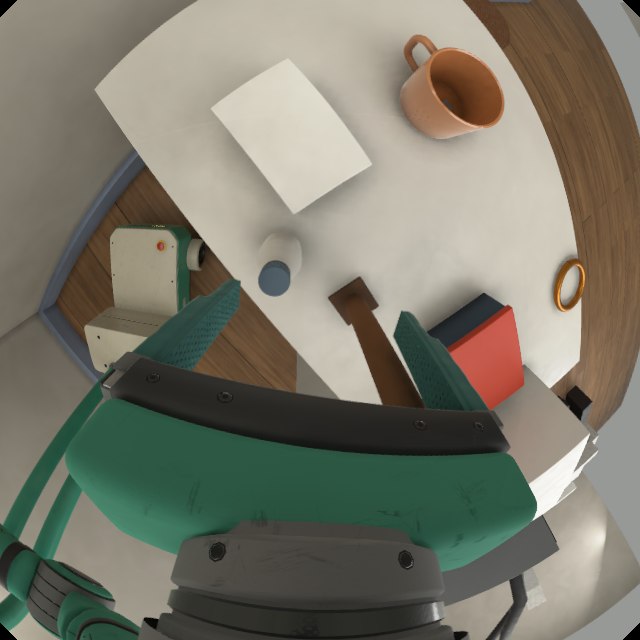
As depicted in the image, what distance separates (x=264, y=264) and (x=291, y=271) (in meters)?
0.03

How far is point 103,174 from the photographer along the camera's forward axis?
29.08 inches

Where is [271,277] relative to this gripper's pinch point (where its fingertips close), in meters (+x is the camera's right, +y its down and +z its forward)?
(-0.038, -0.025, -0.004)

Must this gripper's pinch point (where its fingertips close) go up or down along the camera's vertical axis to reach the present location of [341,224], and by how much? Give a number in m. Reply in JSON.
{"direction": "up", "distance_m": 0.109}

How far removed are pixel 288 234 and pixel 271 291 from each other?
0.378ft

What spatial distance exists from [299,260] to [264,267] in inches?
2.53

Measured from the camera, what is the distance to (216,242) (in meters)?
0.31

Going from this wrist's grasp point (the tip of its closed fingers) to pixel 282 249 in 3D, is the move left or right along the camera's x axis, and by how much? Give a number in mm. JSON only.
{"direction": "left", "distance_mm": 35}

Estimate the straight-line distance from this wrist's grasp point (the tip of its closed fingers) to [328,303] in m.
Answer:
0.15

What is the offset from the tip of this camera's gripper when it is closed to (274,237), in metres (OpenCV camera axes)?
(-0.047, -0.078, 0.059)

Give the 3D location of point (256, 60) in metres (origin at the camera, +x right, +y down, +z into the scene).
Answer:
(-0.079, -0.321, 0.209)

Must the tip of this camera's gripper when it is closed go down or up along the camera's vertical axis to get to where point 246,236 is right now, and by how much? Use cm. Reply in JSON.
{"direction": "up", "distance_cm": 9.5}

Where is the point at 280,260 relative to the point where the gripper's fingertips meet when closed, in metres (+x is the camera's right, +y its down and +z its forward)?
(-0.034, -0.043, 0.018)

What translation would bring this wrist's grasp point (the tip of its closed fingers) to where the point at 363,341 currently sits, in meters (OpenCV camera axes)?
(0.041, 0.029, 0.039)

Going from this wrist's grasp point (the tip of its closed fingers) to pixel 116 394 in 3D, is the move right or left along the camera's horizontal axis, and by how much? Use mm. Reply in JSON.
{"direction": "left", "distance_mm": 58}

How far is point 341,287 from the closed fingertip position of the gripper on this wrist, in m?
0.15

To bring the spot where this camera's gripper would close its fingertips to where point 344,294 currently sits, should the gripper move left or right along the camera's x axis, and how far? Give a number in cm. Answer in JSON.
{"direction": "right", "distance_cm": 3.3}

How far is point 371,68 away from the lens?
222mm

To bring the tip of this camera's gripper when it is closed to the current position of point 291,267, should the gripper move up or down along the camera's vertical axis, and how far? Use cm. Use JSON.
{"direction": "up", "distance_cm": 3.9}

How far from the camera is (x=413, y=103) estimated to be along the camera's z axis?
0.703 ft
